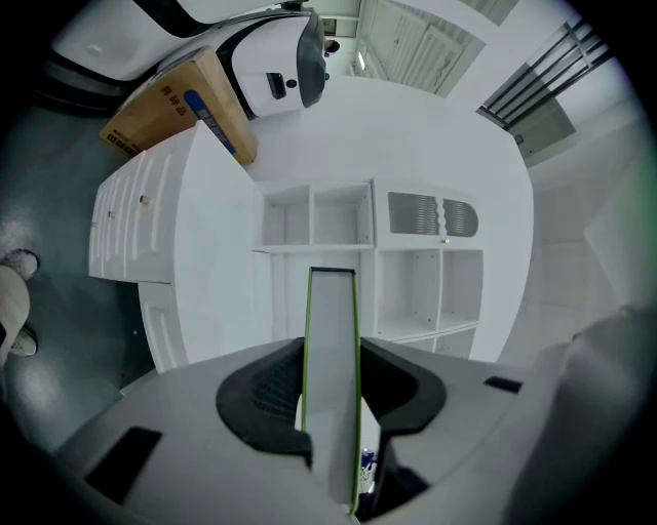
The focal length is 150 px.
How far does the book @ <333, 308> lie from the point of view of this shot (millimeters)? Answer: 106
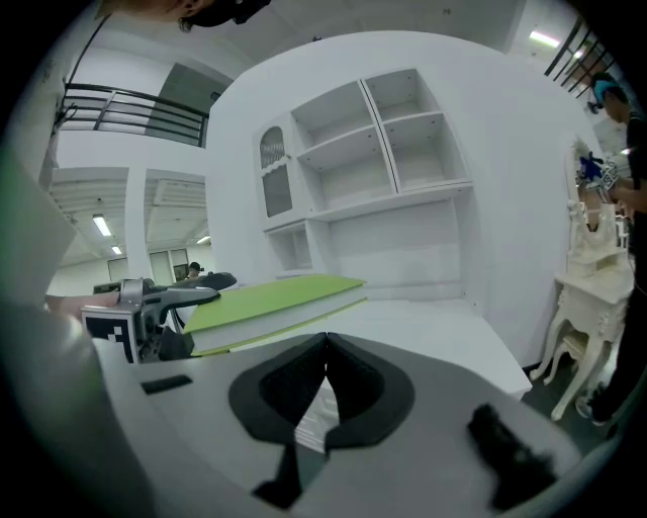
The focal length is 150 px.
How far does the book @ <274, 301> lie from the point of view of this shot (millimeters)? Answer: 186
